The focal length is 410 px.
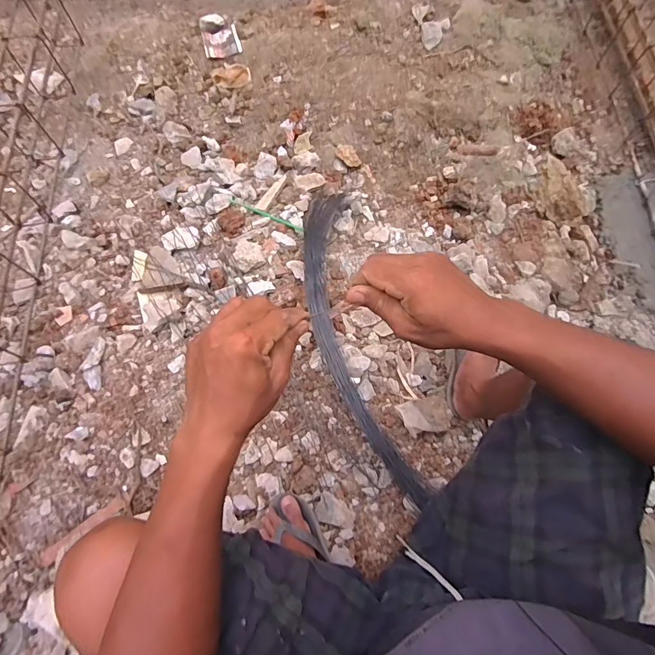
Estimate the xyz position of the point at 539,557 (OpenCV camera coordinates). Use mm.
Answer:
(224, 242, 430)

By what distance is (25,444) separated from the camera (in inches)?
32.48

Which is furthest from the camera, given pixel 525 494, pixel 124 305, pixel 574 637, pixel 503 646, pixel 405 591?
pixel 124 305

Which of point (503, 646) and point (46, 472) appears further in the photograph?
point (46, 472)

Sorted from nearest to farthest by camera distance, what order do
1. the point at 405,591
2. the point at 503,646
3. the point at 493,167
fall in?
the point at 503,646 → the point at 405,591 → the point at 493,167

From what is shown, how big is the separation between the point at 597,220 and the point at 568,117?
0.341 m

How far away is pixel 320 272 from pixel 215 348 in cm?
58.3

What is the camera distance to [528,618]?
35.9 centimetres

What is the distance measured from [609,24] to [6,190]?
1787 mm

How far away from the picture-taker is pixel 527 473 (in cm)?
44.0

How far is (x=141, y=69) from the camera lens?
46.51 inches

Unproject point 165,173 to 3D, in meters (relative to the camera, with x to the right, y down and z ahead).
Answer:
(-0.448, -0.427, 1.132)

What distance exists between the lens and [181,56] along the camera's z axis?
1.186 metres

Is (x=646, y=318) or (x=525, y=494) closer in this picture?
(x=525, y=494)

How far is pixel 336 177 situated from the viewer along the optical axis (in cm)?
108.6

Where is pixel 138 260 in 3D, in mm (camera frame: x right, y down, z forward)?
(-469, -167, 1011)

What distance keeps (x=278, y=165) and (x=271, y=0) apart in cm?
73.3

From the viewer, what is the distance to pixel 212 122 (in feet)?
3.886

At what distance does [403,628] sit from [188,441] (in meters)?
0.319

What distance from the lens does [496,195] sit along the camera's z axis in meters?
1.034

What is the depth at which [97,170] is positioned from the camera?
1.095m

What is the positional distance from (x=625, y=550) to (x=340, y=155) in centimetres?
98.0
